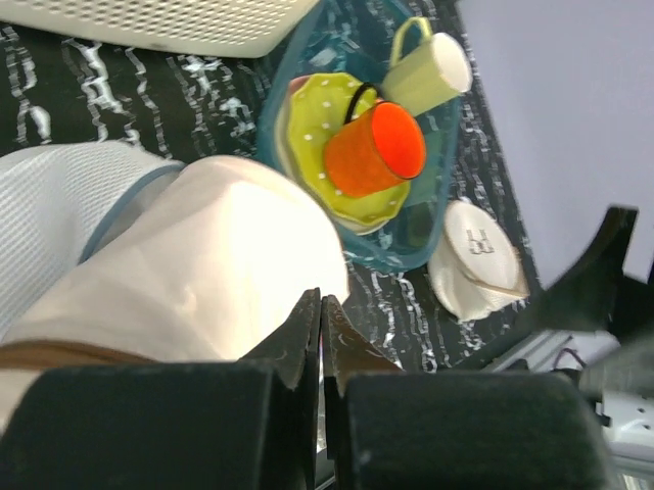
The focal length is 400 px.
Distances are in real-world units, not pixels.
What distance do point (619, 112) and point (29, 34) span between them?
32.91 inches

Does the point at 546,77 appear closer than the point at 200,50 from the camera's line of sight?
No

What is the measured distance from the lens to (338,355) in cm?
8.5

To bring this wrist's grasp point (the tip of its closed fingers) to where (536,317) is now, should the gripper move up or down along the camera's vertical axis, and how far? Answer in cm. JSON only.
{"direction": "down", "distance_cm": 3.4}

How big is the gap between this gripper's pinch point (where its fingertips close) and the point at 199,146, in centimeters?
31.1

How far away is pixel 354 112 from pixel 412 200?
138 millimetres

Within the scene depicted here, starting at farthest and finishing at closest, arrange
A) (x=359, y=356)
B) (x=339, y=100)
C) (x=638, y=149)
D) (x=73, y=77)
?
(x=638, y=149), (x=339, y=100), (x=73, y=77), (x=359, y=356)

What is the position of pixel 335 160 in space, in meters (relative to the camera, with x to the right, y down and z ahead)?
(0.008, -0.099, 0.449)

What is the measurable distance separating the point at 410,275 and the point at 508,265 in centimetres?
16.9

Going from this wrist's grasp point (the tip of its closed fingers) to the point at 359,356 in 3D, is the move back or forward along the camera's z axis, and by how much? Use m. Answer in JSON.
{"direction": "back", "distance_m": 0.064}

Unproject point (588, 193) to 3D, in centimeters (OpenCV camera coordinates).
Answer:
(48.6, -10.4, 73.9)

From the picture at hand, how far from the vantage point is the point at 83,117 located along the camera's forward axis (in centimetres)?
34.2

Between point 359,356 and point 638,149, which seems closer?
point 359,356

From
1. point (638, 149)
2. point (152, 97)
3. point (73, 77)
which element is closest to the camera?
point (73, 77)

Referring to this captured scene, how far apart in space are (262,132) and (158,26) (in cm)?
13.1

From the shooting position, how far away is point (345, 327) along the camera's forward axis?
0.105 m

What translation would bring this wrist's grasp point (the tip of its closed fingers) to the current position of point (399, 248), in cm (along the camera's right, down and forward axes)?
(9.4, -2.0, 37.1)

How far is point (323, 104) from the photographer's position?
19.24 inches

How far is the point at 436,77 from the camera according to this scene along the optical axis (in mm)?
498

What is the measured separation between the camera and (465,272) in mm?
537

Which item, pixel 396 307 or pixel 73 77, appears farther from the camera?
pixel 396 307

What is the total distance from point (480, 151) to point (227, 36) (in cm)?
52.6

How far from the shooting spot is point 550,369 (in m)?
0.736

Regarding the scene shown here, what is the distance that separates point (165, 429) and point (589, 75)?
0.889 metres

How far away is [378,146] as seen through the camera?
40.8 centimetres

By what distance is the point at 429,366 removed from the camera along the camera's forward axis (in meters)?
0.542

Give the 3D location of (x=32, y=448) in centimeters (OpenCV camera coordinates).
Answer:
(-2.3, 1.5, 3.0)
